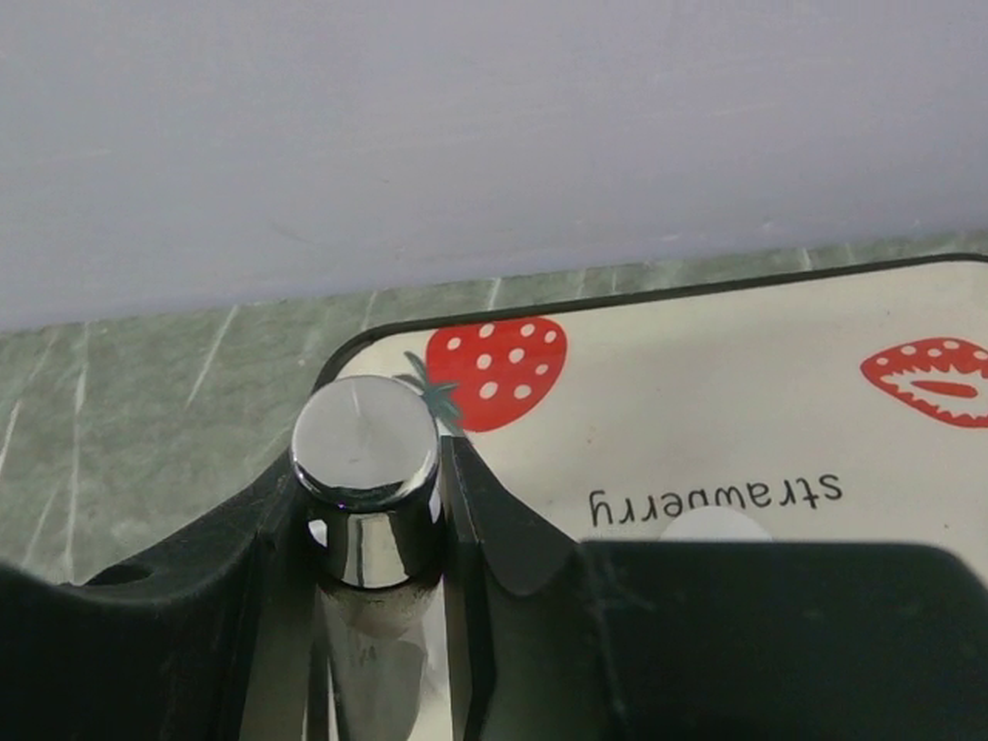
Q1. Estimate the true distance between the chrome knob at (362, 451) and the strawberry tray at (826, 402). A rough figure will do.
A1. 11 inches

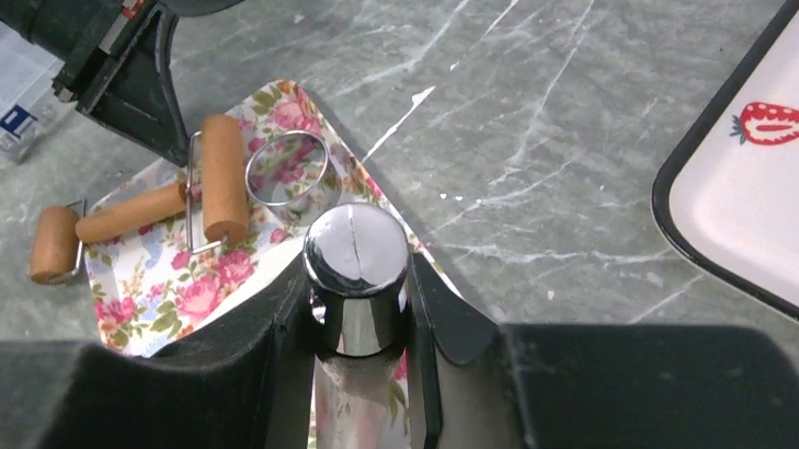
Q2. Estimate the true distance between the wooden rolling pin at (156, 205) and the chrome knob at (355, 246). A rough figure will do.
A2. 12 inches

